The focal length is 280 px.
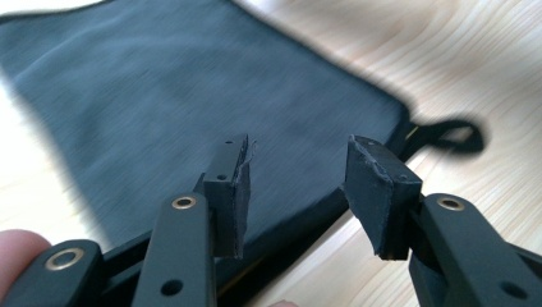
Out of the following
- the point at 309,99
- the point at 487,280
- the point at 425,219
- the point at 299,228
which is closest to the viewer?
the point at 487,280

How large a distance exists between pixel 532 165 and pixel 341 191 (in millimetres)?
123

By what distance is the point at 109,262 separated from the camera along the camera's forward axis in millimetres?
64

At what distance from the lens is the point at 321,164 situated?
0.551 ft

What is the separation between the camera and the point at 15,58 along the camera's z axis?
230mm

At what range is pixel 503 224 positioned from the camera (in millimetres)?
148

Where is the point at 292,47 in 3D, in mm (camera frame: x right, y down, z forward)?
(18, -92, 240)

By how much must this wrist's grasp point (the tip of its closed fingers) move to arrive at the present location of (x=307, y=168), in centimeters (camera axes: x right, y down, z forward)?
(1.2, 0.7, 5.4)

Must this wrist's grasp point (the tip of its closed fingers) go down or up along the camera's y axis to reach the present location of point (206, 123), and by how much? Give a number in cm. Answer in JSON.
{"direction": "up", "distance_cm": 2.2}

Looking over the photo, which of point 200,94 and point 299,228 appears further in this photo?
point 200,94

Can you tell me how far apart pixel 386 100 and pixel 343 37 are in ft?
0.274

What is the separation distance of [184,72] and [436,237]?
208mm

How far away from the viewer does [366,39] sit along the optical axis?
0.249 m

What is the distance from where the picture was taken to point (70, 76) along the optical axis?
21.8 centimetres

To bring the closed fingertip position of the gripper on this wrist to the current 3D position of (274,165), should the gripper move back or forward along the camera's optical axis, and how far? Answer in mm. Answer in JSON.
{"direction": "forward", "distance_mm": 54}

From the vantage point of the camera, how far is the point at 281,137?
181mm

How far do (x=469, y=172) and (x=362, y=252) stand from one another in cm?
8.9

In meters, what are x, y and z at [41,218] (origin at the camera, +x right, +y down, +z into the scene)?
(-0.125, 0.035, 0.150)

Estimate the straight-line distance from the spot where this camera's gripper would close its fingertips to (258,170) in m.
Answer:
0.055

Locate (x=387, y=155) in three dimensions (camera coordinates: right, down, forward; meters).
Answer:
(0.038, 0.001, 0.090)

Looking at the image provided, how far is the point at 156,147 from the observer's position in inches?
6.86

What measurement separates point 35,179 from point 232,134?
0.120 metres

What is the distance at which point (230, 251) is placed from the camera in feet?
0.261

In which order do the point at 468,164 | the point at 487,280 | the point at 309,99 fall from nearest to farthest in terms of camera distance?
1. the point at 487,280
2. the point at 468,164
3. the point at 309,99

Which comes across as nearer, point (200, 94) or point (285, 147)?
point (285, 147)

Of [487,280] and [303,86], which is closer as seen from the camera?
[487,280]

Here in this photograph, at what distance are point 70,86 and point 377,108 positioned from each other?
23.1cm
